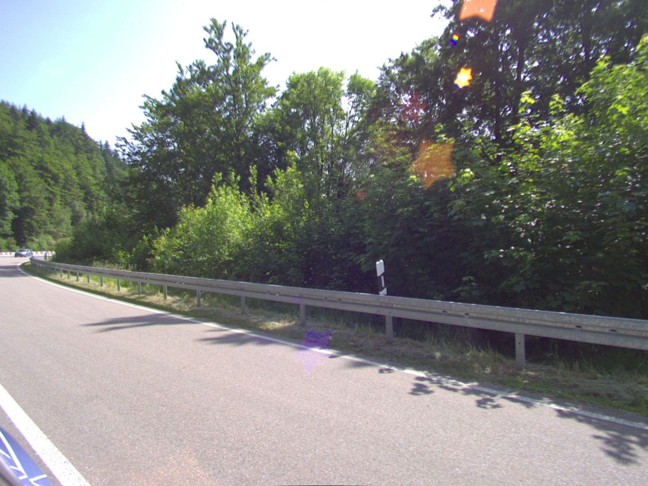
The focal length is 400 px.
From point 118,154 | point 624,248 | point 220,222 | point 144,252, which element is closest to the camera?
point 624,248

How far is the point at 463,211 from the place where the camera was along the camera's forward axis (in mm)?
8281

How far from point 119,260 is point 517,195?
25347 mm

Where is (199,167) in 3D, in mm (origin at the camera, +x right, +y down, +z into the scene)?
(-10377, -6158, 33686)

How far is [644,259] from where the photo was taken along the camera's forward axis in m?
6.01

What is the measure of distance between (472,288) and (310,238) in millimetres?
5112

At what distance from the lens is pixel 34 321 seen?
28.7 ft

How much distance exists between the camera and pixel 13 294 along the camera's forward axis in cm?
1431

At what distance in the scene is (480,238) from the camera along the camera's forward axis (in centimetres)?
748

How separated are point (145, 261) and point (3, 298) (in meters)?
10.8

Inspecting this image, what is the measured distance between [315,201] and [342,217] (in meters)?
1.05

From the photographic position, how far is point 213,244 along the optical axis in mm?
15407

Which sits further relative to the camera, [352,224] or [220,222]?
[220,222]

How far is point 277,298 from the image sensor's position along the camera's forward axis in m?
8.11

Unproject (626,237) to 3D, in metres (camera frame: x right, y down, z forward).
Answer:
(5.00, -0.08, 6.66)

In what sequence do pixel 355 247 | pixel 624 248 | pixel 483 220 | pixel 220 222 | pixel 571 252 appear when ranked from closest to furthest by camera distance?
pixel 624 248
pixel 571 252
pixel 483 220
pixel 355 247
pixel 220 222

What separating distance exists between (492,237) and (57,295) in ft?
46.3

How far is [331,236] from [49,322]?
8.01 meters

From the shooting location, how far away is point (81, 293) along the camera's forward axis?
1485cm

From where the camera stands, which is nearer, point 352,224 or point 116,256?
point 352,224

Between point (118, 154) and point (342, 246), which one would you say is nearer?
point (342, 246)

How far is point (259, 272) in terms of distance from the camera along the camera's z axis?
48.5 feet

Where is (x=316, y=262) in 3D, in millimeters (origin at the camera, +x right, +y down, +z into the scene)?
(-219, 594, 12563)
